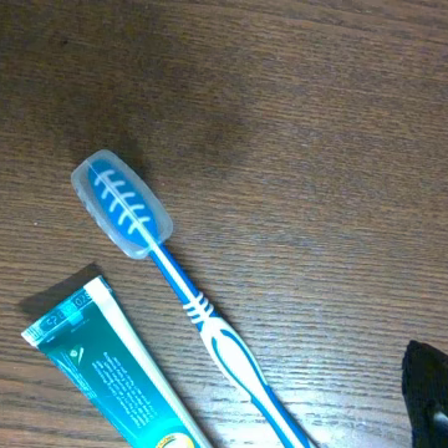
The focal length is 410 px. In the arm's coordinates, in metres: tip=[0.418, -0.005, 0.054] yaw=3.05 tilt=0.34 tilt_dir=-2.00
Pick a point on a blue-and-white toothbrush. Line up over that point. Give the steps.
Blue-and-white toothbrush: at (121, 200)
Where the gripper would land: (161, 296)
Gap right in the picture ~ -0.014 m
Gap up in the picture ~ 0.038 m
Picture right, in the arm's axes = (cos(yaw), sin(yaw)) = (cos(3.05), sin(3.05)) = (-0.996, 0.091)
Picture up, in the arm's axes = (-sin(yaw), cos(yaw)) = (-0.091, -0.996)
Move = gap right * picture right + gap up * picture up = -0.014 * (-0.996, 0.091) + 0.038 * (-0.091, -0.996) = (0.010, -0.039) m
Goal = tip + move = (0.418, -0.005) + (0.010, -0.039) = (0.428, -0.044) m
Distance to move = sqrt(0.010**2 + (-0.039)**2) = 0.040 m
Already lined up (within 0.02 m)? 0.040 >= 0.02, so no
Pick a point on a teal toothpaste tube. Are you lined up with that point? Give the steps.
Teal toothpaste tube: at (85, 336)
Where the gripper would land: (161, 296)
Gap right in the picture ~ -0.028 m
Gap up in the picture ~ -0.012 m
Picture right, in the arm's axes = (cos(yaw), sin(yaw)) = (cos(3.05), sin(3.05)) = (-0.996, 0.091)
Picture up, in the arm's axes = (-sin(yaw), cos(yaw)) = (-0.091, -0.996)
Move = gap right * picture right + gap up * picture up = -0.028 * (-0.996, 0.091) + (-0.012) * (-0.091, -0.996) = (0.029, 0.009) m
Goal = tip + move = (0.418, -0.005) + (0.029, 0.009) = (0.447, 0.004) m
Distance to move = sqrt(0.029**2 + 0.009**2) = 0.030 m
Lined up (within 0.02 m)? 0.030 >= 0.02, so no
